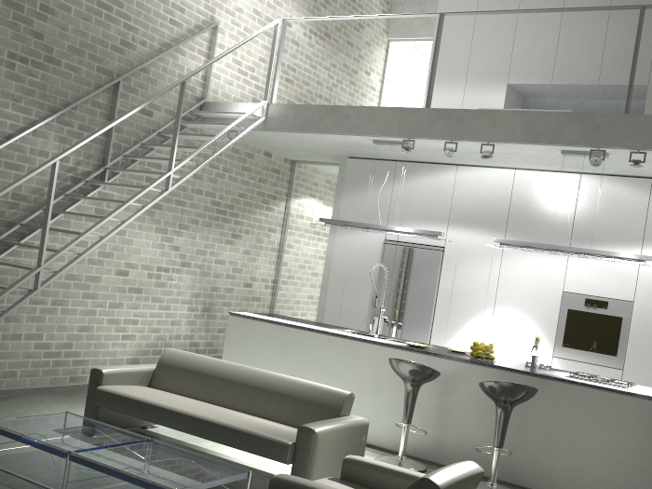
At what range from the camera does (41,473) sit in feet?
17.1

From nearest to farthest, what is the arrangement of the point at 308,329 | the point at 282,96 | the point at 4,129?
the point at 4,129 < the point at 308,329 < the point at 282,96

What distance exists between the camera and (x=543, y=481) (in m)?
7.00

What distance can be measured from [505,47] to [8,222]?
7381 mm

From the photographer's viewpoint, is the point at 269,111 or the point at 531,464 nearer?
the point at 531,464

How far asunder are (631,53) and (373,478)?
817cm

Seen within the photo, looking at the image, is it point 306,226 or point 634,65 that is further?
point 306,226

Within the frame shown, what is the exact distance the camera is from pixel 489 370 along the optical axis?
730 cm

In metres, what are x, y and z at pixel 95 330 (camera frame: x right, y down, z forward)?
(-2.42, 0.90, 8.51)

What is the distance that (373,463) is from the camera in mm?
4702

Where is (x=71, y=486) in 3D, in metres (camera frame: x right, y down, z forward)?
(-1.59, 1.52, 5.04)

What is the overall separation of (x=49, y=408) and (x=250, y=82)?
502 centimetres

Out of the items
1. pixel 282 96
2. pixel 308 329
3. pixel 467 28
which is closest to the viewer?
pixel 308 329

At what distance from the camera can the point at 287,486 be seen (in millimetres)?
4019

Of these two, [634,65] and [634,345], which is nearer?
[634,65]

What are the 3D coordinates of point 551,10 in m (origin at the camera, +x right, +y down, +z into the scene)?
(2.06, -2.14, 7.80)

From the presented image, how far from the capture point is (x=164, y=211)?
9252 mm

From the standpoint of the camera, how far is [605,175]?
899 centimetres

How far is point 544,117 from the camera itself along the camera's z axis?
7707 millimetres

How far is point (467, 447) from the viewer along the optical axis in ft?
24.0

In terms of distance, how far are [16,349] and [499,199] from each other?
538cm

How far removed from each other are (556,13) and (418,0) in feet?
8.54

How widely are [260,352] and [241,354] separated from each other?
235mm
